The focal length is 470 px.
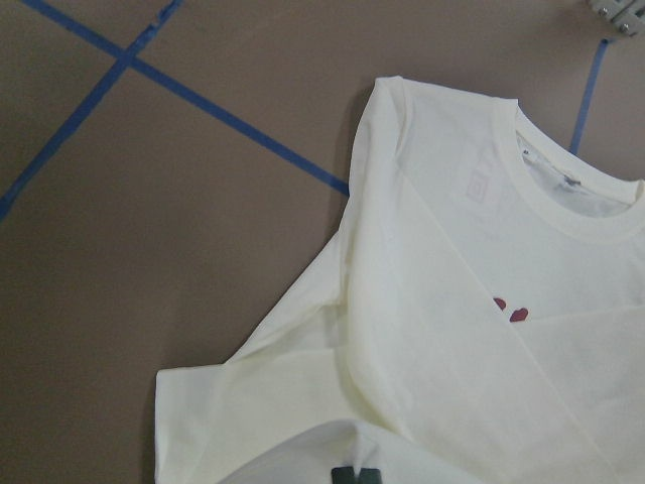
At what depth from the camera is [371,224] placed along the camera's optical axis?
39.0 centimetres

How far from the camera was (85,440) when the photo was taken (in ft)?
0.954

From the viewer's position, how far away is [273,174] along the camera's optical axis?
379mm

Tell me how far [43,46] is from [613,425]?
0.557 meters

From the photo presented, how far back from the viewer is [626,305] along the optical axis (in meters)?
0.446

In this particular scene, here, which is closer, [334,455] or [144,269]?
[334,455]

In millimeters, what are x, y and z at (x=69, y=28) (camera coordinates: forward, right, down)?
(365, -199, -169)

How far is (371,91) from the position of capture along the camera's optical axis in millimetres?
433

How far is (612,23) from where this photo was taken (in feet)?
1.839

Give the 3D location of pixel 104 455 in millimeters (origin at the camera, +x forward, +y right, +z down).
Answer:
(291, -136, 131)

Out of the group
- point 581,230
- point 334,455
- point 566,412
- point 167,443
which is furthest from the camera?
point 581,230

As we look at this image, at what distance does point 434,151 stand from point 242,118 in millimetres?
177

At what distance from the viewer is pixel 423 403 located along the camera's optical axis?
14.18 inches

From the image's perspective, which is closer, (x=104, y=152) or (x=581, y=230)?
(x=104, y=152)

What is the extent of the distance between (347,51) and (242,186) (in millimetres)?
173

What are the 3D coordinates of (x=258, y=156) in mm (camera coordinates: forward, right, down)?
(380, -52, -71)

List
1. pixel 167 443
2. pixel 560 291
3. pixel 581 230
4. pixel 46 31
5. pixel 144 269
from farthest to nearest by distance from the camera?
pixel 581 230 → pixel 560 291 → pixel 46 31 → pixel 144 269 → pixel 167 443

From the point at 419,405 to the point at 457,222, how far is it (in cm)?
16.1

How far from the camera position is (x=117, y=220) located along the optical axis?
0.334 meters

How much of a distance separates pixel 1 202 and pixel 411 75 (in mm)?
359

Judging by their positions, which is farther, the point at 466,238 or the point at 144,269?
the point at 466,238

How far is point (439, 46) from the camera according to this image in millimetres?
474

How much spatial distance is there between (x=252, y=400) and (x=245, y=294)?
0.074 metres
